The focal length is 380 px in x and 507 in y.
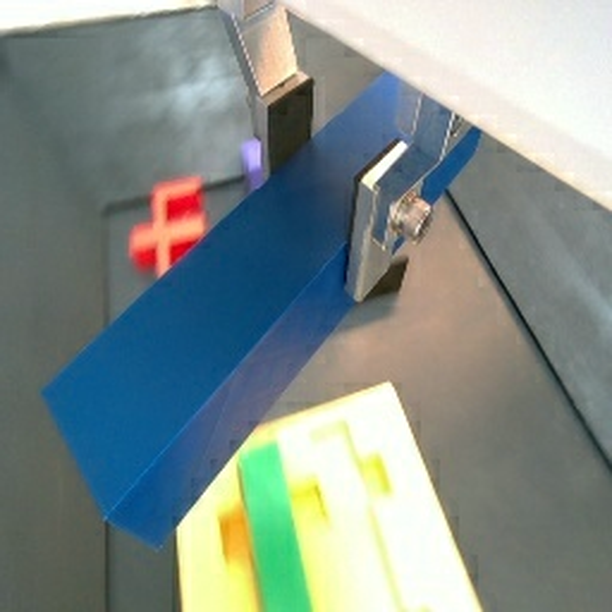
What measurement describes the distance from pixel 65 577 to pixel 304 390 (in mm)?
266

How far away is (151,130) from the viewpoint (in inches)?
22.77

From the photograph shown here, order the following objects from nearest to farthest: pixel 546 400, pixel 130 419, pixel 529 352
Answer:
pixel 130 419, pixel 546 400, pixel 529 352

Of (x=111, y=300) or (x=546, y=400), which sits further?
(x=111, y=300)

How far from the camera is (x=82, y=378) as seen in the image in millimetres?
119

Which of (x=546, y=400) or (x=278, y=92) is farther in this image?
(x=546, y=400)

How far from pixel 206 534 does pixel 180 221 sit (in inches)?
13.13

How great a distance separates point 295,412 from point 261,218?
309mm

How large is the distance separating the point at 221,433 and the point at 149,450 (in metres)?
0.028

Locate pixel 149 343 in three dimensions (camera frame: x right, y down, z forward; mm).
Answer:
(-50, 9, 125)

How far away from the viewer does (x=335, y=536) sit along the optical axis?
0.329 meters

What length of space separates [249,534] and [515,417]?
33.2cm

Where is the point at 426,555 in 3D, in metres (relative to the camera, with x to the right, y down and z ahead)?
(0.111, 0.161, 0.322)

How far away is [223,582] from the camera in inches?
12.14

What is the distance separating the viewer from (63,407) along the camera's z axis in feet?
0.378

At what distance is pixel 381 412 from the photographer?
38.2cm

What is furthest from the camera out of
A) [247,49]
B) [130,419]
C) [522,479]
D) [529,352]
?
[529,352]

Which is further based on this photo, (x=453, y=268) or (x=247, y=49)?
(x=453, y=268)

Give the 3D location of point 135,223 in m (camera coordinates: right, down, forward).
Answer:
(-0.252, -0.098, 0.573)

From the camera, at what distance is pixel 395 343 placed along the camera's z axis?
0.487m

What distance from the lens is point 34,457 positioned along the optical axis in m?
0.344

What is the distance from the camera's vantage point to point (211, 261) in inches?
5.58

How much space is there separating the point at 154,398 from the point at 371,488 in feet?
0.923
